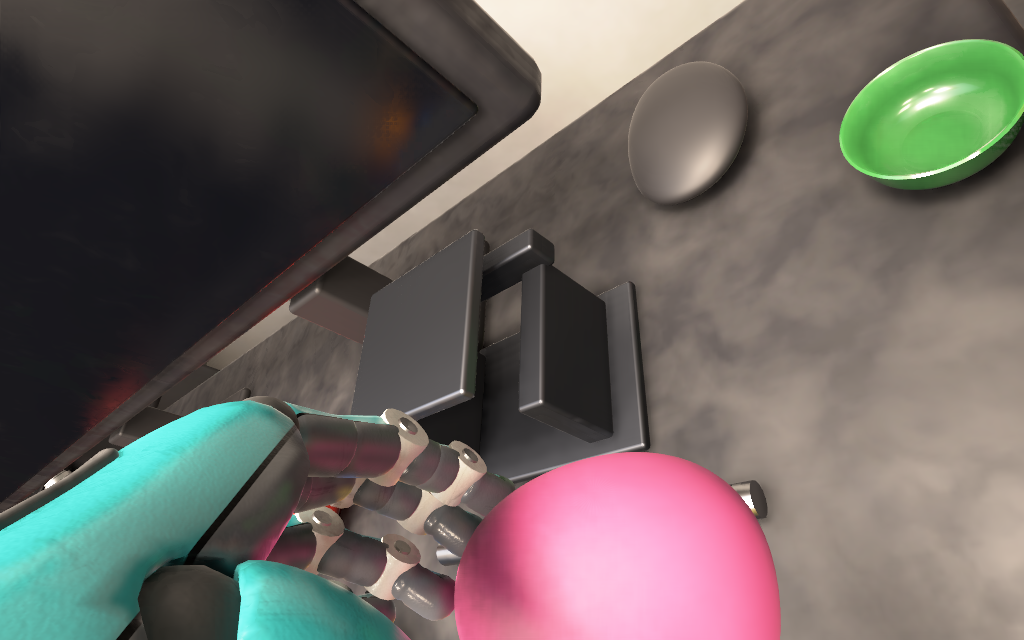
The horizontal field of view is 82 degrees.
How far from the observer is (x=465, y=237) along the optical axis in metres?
0.359

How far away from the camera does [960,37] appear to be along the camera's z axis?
0.316 meters

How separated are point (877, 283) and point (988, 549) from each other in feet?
0.414

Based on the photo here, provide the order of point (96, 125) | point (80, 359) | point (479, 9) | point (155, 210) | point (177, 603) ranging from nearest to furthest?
point (177, 603)
point (479, 9)
point (96, 125)
point (155, 210)
point (80, 359)

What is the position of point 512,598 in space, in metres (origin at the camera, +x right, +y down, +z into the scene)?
(0.000, 0.044, 0.093)

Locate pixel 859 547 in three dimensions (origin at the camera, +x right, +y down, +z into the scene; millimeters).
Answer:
(149, 98, 254)

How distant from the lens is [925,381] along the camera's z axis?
262 mm

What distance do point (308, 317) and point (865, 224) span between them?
0.415 meters

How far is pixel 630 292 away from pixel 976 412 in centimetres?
20.0

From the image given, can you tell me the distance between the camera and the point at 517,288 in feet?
1.659

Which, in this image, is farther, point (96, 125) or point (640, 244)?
point (640, 244)

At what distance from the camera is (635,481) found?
10.0 centimetres

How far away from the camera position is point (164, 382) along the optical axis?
0.639 m

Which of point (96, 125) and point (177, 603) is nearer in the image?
point (177, 603)

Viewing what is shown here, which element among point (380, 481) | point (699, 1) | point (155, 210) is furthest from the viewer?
point (699, 1)

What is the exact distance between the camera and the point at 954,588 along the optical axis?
0.744 feet

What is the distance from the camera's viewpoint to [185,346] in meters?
0.555

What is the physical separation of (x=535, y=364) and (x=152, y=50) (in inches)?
9.95

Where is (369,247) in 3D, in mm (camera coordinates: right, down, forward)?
(-351, -178, 1455)

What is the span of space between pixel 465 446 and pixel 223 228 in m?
0.353

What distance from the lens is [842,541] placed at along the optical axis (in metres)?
0.259

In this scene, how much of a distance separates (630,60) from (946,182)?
82.3cm

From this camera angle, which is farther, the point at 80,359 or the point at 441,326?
the point at 80,359
